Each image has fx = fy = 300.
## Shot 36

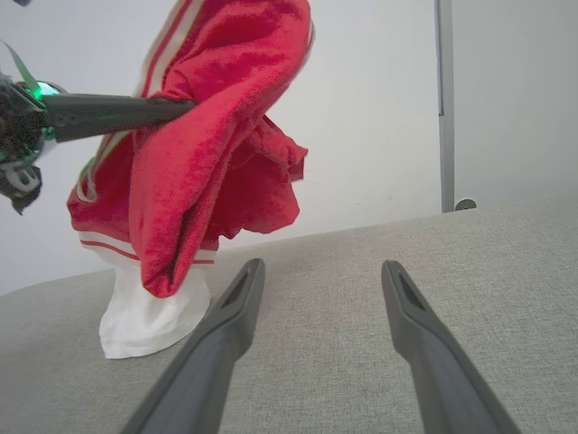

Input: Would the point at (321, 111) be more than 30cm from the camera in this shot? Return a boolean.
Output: True
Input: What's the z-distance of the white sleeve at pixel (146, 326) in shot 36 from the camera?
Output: 27.3cm
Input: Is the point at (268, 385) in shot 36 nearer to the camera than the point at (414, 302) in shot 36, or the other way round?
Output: The point at (414, 302) in shot 36
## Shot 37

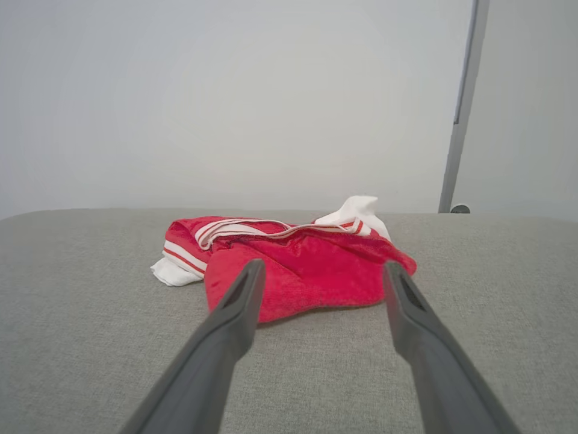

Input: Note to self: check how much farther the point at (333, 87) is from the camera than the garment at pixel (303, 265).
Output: 30.7cm
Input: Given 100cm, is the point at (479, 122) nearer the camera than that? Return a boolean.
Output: True
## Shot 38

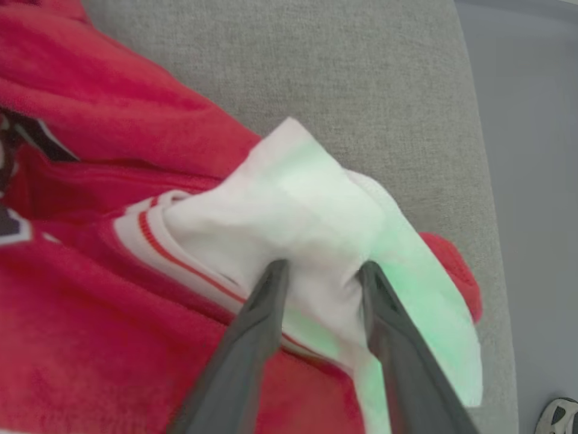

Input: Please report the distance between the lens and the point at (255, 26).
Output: 16.7cm
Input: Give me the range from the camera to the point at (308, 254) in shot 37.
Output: 28.0cm
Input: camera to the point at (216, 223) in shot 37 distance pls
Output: 32.0cm
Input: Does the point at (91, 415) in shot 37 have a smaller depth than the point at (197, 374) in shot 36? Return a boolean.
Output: False
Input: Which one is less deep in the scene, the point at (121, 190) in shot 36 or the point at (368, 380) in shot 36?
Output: The point at (368, 380) in shot 36
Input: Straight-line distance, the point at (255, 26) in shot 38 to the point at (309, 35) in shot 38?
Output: 2.9cm
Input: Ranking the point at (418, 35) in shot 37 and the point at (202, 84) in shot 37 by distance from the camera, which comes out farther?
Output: The point at (202, 84) in shot 37
